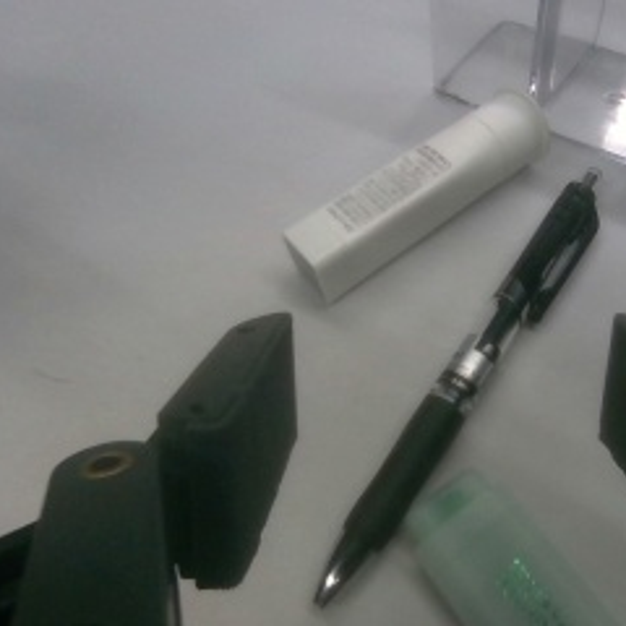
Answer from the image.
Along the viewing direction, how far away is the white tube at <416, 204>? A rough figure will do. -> 0.17 metres
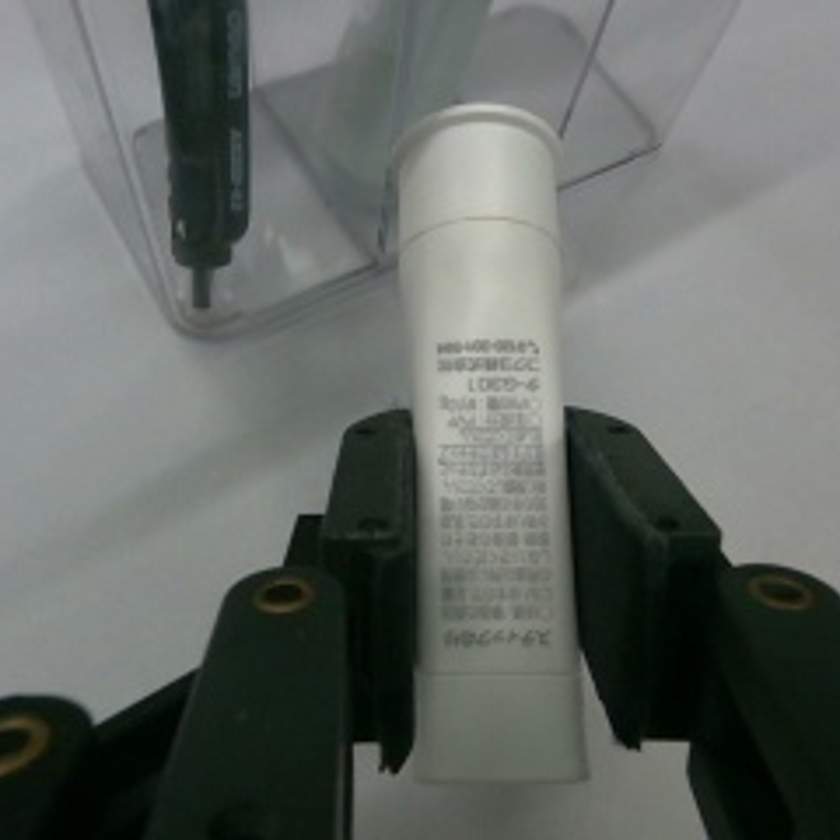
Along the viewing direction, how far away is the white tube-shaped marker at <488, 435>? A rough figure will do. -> 0.08 metres
